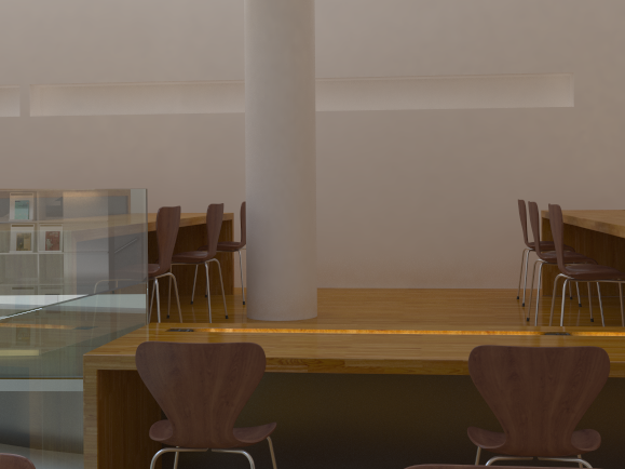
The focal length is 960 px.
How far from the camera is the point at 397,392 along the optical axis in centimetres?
376

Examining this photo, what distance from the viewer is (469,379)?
12.2ft

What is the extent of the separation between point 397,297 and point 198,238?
1539mm

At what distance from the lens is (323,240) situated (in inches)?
295

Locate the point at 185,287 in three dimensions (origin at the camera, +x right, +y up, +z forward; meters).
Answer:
(-0.94, -0.39, 7.12)

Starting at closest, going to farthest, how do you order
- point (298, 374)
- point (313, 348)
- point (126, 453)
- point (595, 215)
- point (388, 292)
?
point (313, 348) < point (126, 453) < point (298, 374) < point (595, 215) < point (388, 292)

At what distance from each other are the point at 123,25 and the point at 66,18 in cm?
48

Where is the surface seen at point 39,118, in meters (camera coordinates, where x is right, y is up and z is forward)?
(-2.22, 0.94, 7.75)

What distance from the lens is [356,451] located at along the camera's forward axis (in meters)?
3.79

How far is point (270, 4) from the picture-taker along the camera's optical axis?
5562 millimetres

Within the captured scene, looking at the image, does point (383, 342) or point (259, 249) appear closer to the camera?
point (383, 342)

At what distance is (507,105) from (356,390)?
4.28 meters

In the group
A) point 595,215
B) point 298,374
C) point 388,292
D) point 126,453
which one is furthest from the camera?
point 388,292

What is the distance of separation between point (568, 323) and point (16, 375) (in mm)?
3441

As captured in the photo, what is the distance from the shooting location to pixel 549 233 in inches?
267

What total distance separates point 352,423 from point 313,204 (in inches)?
85.3

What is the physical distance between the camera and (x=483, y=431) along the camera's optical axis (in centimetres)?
298

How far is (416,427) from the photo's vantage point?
12.3 feet

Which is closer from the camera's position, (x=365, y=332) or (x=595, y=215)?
(x=365, y=332)

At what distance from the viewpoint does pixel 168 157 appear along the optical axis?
7628 millimetres

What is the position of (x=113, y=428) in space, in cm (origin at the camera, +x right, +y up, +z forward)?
(-68, -66, 331)

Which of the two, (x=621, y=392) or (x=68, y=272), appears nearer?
(x=621, y=392)

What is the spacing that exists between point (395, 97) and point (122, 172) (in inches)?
89.3
